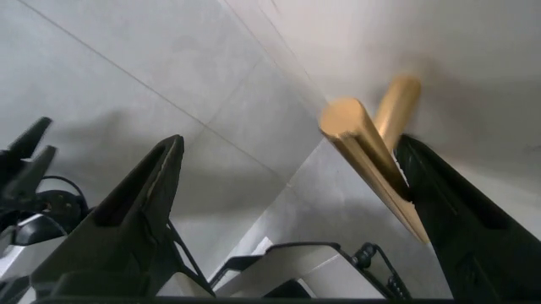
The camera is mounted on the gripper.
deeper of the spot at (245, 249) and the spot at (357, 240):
The spot at (245, 249)
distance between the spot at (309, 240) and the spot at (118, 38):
26 in
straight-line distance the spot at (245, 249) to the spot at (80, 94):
25 in
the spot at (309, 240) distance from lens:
30 in
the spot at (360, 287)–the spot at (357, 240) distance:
10 in
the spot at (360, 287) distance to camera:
18 in
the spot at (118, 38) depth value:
18 in
